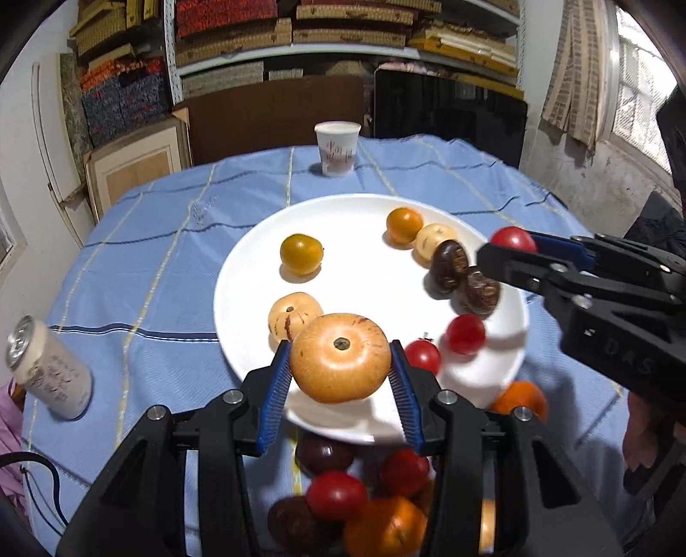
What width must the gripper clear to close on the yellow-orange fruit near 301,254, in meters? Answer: 0.038 meters
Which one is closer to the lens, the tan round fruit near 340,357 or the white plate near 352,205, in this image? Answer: the tan round fruit
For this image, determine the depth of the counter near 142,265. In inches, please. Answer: 10.4 inches
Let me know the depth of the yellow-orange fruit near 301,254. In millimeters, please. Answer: 220 millimeters
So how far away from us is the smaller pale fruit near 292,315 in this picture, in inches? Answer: 6.6 inches
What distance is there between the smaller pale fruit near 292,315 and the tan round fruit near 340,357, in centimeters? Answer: 7.3 centimeters
